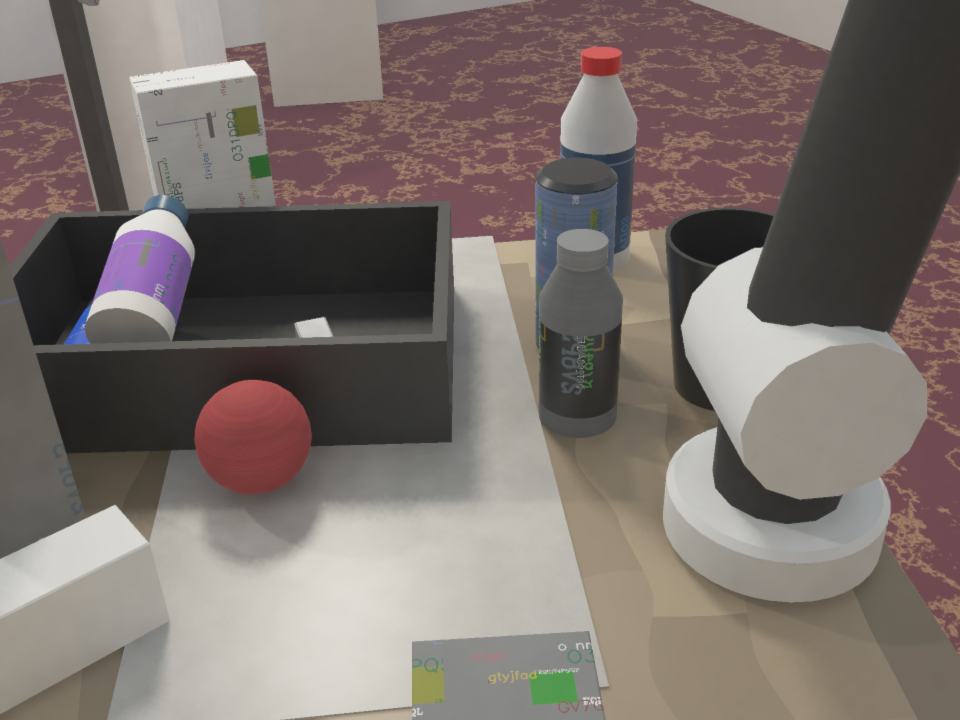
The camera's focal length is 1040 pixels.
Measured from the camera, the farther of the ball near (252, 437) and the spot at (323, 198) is the spot at (323, 198).
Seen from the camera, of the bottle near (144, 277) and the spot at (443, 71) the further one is the spot at (443, 71).
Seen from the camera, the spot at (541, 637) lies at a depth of 431 millimetres.
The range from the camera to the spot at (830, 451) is 493 millimetres.
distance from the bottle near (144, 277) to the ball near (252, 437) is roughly 145 millimetres
